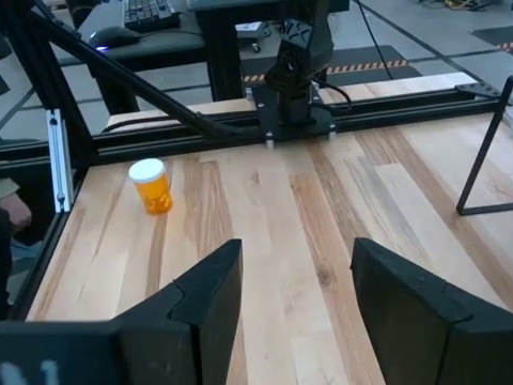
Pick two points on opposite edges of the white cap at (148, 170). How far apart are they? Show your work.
Actual span ≈ 4.6 cm
Edge pixels: (129, 170), (164, 170)
Span in pixels = 164 − 129 = 35 px
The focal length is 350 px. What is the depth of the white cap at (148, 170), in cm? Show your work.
Distance = focal length × actual span / span in pixels = 350 × 4.6 / 35 = 46.0 cm
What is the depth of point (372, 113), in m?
0.621
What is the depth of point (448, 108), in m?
0.615
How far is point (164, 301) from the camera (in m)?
0.065
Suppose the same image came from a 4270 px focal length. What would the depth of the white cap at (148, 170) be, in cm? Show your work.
Distance = focal length × actual span / span in pixels = 4270 × 4.6 / 35 = 561.2 cm
